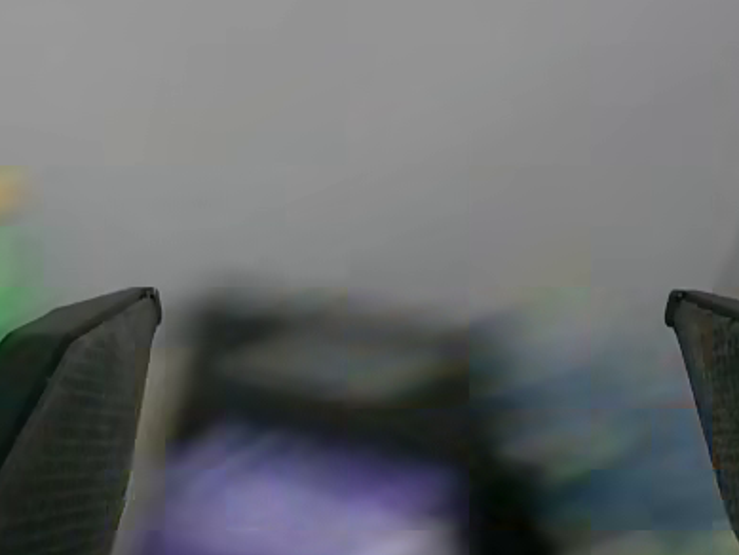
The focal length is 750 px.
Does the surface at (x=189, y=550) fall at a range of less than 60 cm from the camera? yes
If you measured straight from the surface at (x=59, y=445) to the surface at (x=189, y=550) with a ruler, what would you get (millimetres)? approx. 284 mm
